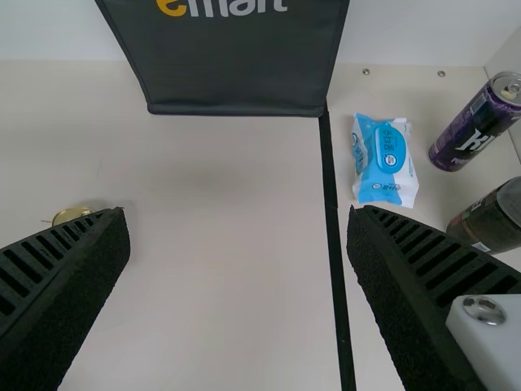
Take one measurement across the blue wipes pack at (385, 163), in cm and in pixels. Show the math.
Real size ≈ 11.9 cm
Edges: (384, 120), (386, 201)
Size in pixels = √((386 - 384)² + (201 - 120)²) = 81 px
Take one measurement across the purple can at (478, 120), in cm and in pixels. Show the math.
Real size ≈ 5.6 cm
Edges: (464, 107), (495, 137)
Size in pixels = √((495 - 464)² + (137 - 107)²) = 43 px
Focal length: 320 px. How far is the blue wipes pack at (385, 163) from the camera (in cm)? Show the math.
Distance = focal length · real size / size in pixels = 320 · 11.9 / 81 = 47.0 cm
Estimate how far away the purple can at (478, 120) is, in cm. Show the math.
Distance = focal length · real size / size in pixels = 320 · 5.6 / 43 = 41.7 cm
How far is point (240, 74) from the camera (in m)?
0.466
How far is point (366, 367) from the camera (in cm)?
38.5
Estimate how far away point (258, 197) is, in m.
0.478
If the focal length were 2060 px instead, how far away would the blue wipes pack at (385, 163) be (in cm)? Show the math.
Distance = focal length · real size / size in pixels = 2060 · 11.9 / 81 = 302.6 cm
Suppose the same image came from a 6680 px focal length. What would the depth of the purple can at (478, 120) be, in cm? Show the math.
Distance = focal length · real size / size in pixels = 6680 · 5.6 / 43 = 870.0 cm
